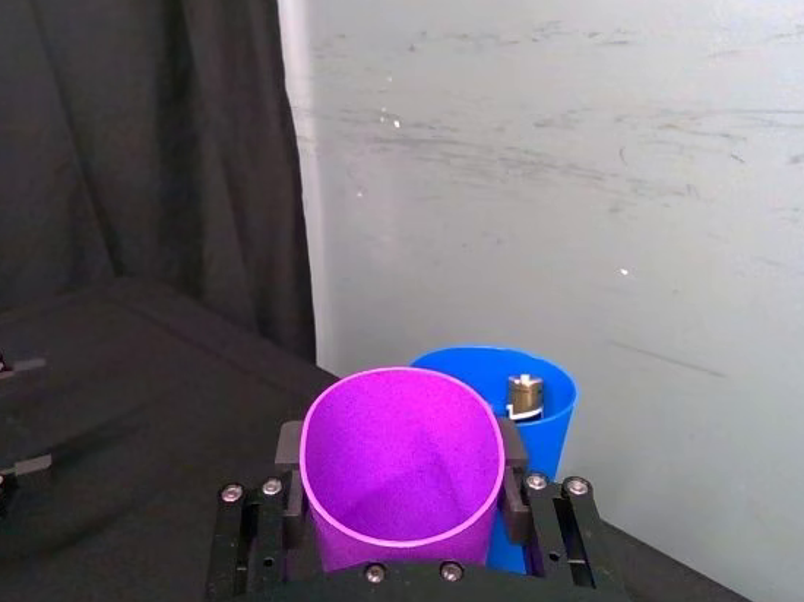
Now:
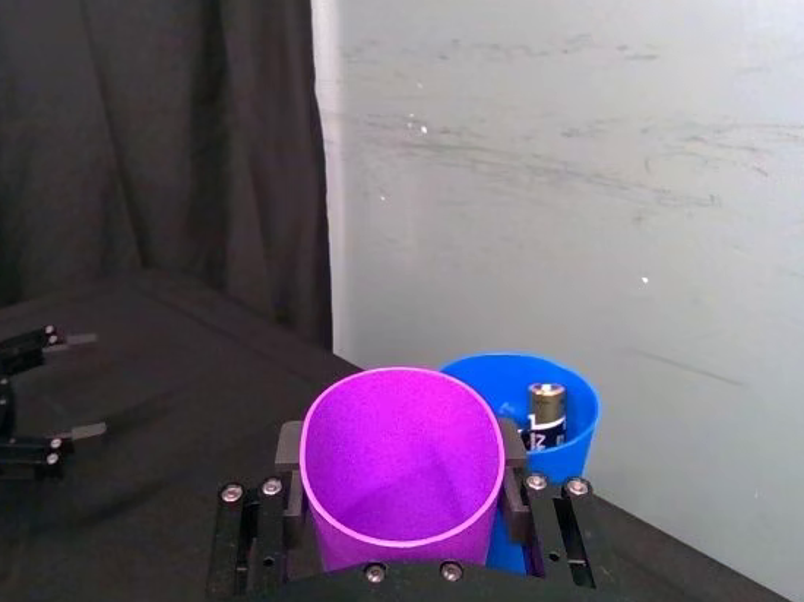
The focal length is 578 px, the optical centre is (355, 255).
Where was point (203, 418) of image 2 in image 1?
[172, 434]
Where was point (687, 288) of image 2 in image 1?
[667, 279]
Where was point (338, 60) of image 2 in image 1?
[308, 55]
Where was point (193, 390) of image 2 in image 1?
[162, 405]
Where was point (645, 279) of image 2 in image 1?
[623, 271]
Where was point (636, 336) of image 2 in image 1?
[617, 329]
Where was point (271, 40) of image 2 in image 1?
[237, 37]
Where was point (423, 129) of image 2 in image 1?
[395, 123]
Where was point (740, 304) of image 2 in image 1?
[720, 294]
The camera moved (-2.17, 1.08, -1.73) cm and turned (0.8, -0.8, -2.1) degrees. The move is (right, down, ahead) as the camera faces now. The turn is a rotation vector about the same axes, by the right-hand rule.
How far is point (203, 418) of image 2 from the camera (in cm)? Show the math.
Same point in image 1: (172, 434)
Lens distortion: small
With the camera's turn undone = (172, 434) rotated by (-0.8, 0.8, 2.1) degrees = (173, 435)
Shift in x = 173 − 203 = -30 px
Pixels from centre = 173 − 355 = -182 px
Depth = (focal length × move right − pixels from centre × move ahead) / shift = (578 × (-2.17) − (-182) × (-1.73)) / (-30) = (-1254.26 − 314.86) / (-30) = -1569.12 / (-30) = 52.3 cm
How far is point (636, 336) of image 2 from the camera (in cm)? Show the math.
Same point in image 1: (617, 329)
Lens distortion: small
With the camera's turn undone = (617, 329) rotated by (-0.8, 0.8, 2.1) degrees = (624, 348)
Shift in x = 624 − 636 = -12 px
Pixels from centre = 624 − 355 = 269 px
Depth = (focal length × move right − pixels from centre × move ahead) / shift = (578 × (-2.17) − 269 × (-1.73)) / (-12) = (-1254.26 − (-465.37)) / (-12) = -788.89 / (-12) = 65.7 cm
